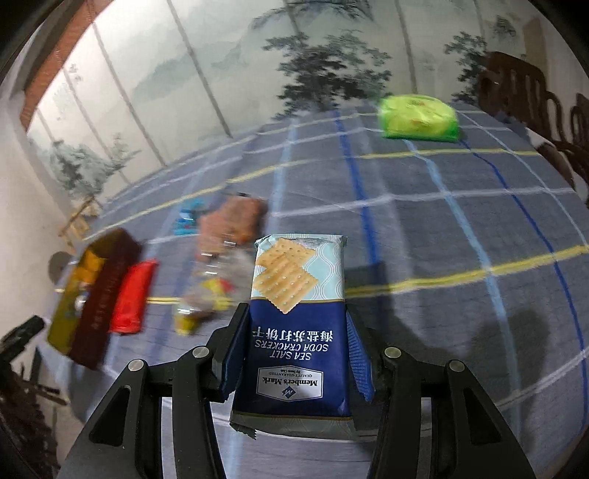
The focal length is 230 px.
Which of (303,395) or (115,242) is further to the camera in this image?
(115,242)

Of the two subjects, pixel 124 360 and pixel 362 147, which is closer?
pixel 124 360

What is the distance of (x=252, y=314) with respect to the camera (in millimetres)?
111

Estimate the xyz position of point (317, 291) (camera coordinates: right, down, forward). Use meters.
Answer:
(0.012, 0.022, 0.118)

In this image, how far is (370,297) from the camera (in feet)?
0.551

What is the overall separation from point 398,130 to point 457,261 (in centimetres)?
24.6

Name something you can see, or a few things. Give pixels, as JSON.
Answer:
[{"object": "tin", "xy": [81, 297]}]

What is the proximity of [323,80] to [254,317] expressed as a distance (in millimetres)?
1055

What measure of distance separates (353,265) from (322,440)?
143 millimetres

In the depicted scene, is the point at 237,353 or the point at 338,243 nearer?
the point at 237,353

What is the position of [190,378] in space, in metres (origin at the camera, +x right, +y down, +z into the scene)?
(-0.035, 0.043, 0.061)

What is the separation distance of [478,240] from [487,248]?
0.012m

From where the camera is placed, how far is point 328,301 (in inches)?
4.47

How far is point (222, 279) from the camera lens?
0.621 feet

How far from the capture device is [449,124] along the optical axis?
25.6cm

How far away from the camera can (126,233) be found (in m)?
0.303

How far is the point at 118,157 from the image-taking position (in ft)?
3.740

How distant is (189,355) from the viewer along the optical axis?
7.3cm
